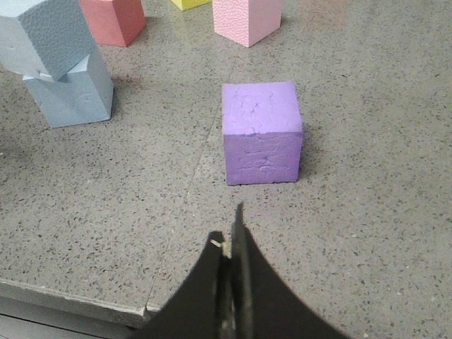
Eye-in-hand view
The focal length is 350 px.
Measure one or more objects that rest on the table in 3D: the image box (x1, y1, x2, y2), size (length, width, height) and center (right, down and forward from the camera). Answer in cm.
1. purple cube: [222, 81, 303, 185], [5.8, 5.7, 6.0], [2.8, -2.7, 28.4] cm

